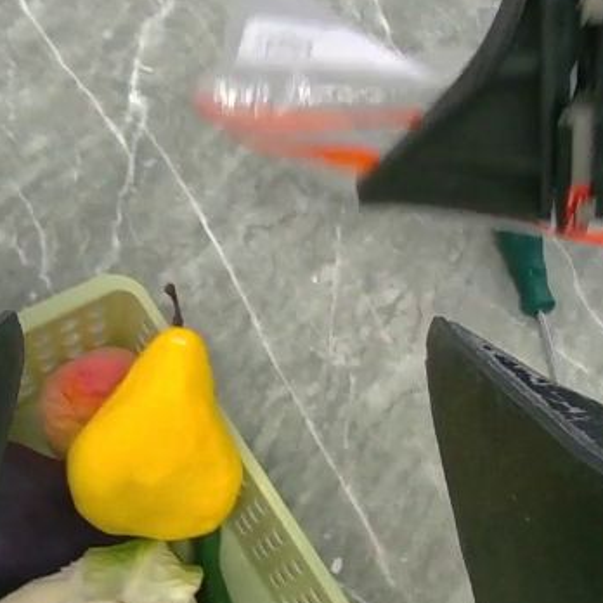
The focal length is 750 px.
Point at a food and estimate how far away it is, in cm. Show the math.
Position in the image: (155, 470)
Edge pixels: (112, 394), (241, 472)
Size in pixels = √((241 − 112)² + (472 − 394)²) = 151 px
True size ≈ 6.3 cm
Depth = focal length × true size / size in pixels = 750 × 6.3 / 151 = 31.3 cm
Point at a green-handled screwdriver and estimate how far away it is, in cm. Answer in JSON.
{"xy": [522, 248], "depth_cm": 50.0}
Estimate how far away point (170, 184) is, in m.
0.50
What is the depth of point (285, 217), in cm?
50.3
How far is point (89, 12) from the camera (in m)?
0.57
